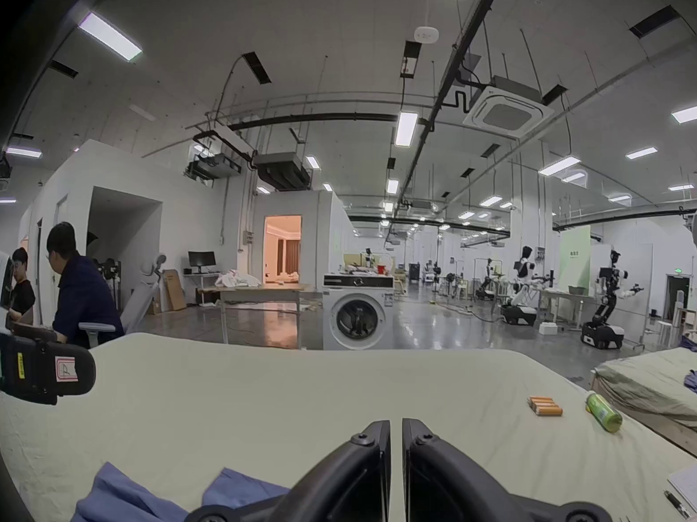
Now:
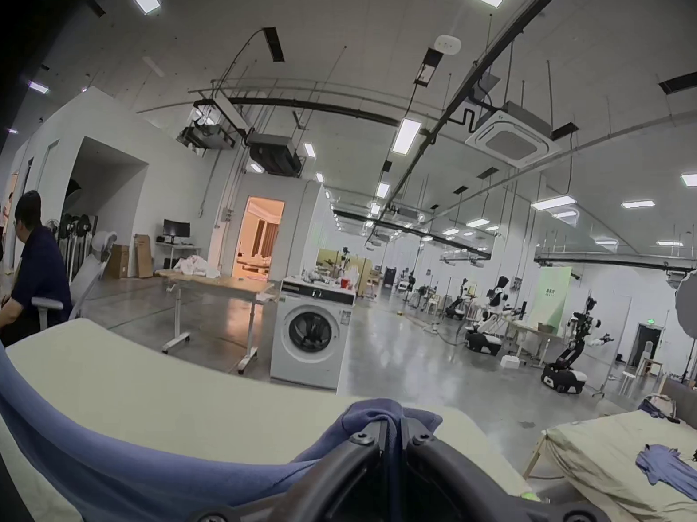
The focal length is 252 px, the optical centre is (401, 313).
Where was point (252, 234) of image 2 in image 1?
[274, 253]
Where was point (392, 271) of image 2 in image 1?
[416, 266]
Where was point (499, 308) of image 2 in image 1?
[528, 278]
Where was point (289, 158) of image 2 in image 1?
[297, 172]
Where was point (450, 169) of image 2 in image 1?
[453, 153]
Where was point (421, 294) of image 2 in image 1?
[449, 282]
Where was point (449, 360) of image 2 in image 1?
[488, 337]
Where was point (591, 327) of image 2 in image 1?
[620, 279]
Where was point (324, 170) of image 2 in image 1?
[331, 179]
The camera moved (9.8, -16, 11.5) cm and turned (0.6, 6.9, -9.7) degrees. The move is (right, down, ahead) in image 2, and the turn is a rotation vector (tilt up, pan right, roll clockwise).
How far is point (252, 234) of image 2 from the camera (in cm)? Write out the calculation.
In image 1: (274, 253)
Lens distortion: too large to triangulate
Depth by eye ~ 608.8 cm
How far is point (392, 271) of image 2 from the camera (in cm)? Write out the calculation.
In image 1: (416, 266)
Lens distortion: small
With the camera's turn undone = (416, 266) rotated by (-0.6, -6.9, 9.7) degrees = (393, 269)
Disparity in y = 269 - 271 = -2 px, too small to triangulate
Depth by eye ~ 799.1 cm
